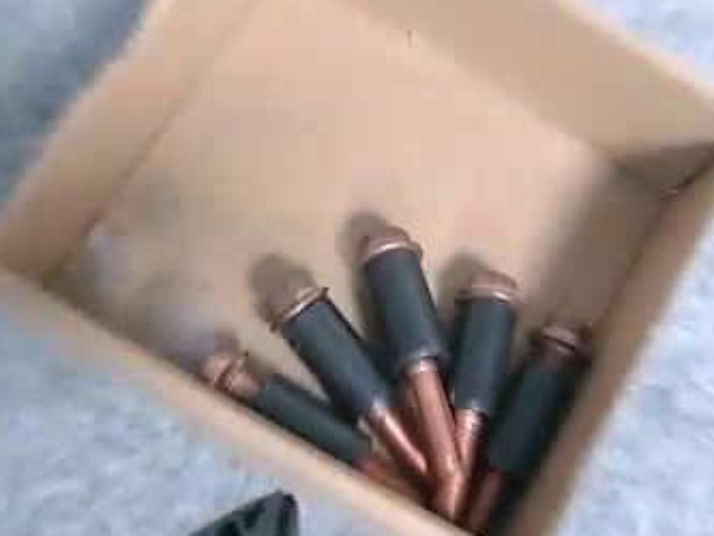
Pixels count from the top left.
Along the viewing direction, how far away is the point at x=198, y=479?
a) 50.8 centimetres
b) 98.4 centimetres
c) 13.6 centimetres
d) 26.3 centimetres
d
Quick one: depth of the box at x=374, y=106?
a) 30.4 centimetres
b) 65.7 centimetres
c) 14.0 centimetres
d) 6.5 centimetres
a
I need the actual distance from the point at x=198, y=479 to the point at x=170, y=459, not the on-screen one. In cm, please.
0.9 centimetres
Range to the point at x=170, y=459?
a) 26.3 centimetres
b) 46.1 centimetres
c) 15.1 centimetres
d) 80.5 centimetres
a
